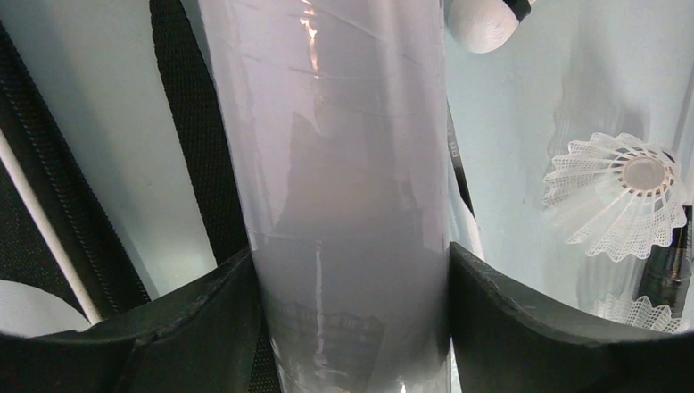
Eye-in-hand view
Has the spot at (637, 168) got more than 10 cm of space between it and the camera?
Yes
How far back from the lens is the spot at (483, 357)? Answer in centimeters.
9.5 cm
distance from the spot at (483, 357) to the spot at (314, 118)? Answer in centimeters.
7.2 cm
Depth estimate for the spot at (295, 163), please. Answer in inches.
3.6 in
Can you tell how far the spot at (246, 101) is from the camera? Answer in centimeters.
9.0 cm
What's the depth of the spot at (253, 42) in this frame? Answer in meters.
0.084 m
